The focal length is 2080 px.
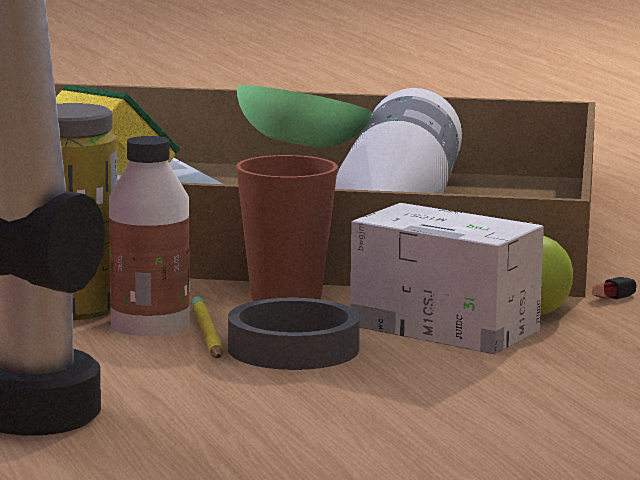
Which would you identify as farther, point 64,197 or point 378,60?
point 378,60

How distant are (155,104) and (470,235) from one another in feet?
2.051

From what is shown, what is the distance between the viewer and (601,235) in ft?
5.774

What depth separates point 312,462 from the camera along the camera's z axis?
4.043 feet

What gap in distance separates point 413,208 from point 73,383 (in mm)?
347

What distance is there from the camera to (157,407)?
4.346ft

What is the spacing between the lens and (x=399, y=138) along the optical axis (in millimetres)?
1701

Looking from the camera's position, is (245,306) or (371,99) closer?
(245,306)

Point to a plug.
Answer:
(615, 288)

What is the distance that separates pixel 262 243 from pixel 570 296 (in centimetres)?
24.1

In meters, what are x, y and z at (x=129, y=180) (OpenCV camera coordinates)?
(-0.134, -0.042, 1.457)

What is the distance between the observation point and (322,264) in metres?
1.550

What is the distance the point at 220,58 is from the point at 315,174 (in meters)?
1.049

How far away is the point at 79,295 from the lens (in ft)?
4.913

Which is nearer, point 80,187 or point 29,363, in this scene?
point 29,363

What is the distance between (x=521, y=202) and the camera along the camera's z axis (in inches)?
61.65

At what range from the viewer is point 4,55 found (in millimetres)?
1210

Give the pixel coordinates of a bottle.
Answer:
(149, 243)

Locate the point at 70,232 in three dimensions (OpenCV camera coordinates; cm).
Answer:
(-15.1, -0.5, 125.5)
